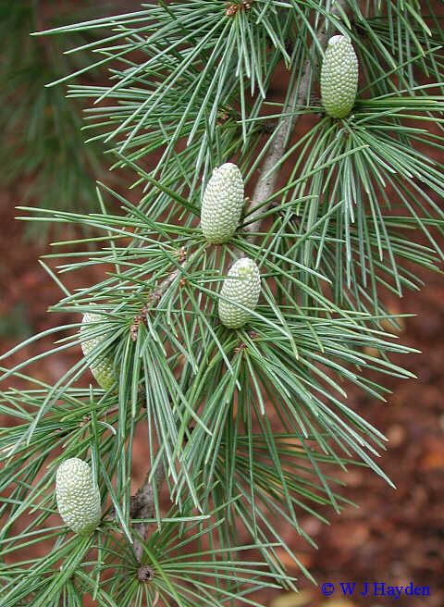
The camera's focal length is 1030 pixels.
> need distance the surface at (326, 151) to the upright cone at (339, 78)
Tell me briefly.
Best guess: 2.4 centimetres.
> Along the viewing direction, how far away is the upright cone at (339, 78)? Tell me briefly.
Roughly 33.0 centimetres from the viewpoint.
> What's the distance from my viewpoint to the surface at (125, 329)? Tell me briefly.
30.9 centimetres from the camera.
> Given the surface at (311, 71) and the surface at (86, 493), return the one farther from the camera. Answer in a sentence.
I think the surface at (311, 71).
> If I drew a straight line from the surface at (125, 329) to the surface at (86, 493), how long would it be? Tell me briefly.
About 4.9 centimetres, straight-line.
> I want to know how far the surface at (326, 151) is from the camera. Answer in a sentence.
That's 33.7 centimetres.
